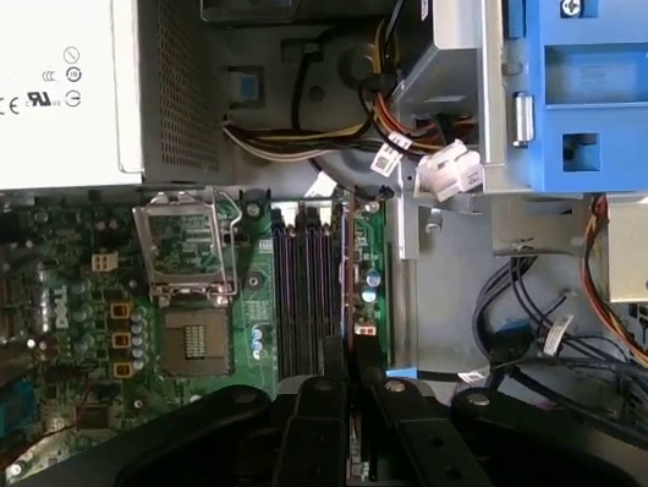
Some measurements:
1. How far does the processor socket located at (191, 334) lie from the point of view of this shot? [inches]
11.7
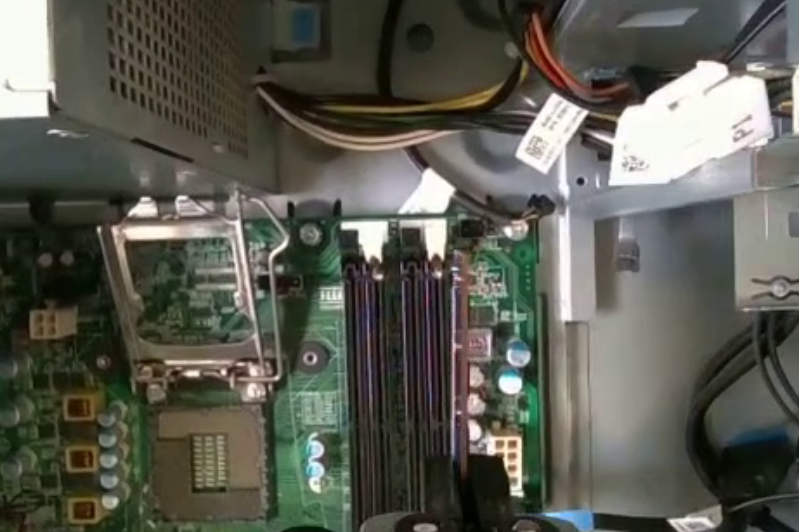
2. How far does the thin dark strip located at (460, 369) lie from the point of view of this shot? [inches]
9.4
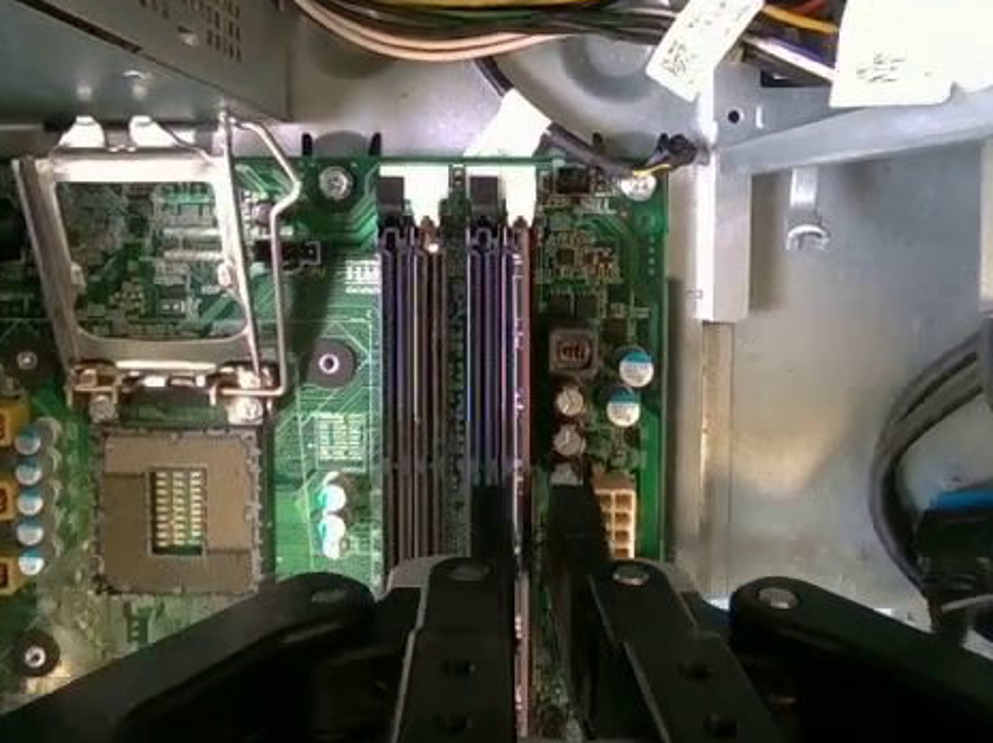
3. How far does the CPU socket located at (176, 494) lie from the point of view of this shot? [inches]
8.1
